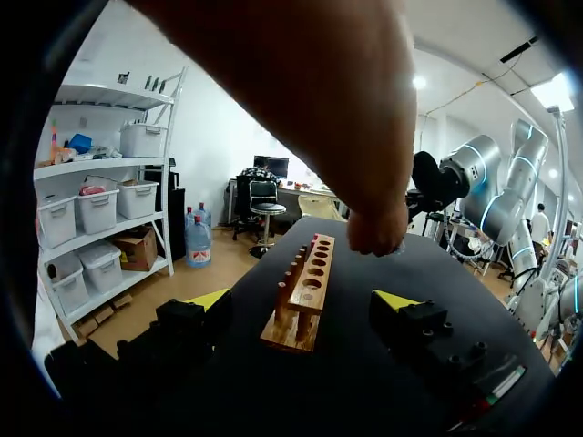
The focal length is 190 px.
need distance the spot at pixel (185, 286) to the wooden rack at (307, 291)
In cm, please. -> Approx. 151.5cm.
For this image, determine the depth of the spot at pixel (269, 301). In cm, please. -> Approx. 29.7cm.
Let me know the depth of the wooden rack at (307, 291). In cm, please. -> Approx. 20.5cm.
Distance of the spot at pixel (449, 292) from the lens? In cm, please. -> Approx. 35.4cm.
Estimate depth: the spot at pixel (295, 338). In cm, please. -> Approx. 21.2cm.
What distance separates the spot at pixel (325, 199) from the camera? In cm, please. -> Approx. 221.1cm.
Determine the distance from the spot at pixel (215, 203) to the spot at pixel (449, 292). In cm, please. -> Approx. 281.9cm.
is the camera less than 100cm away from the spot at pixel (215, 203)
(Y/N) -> N.
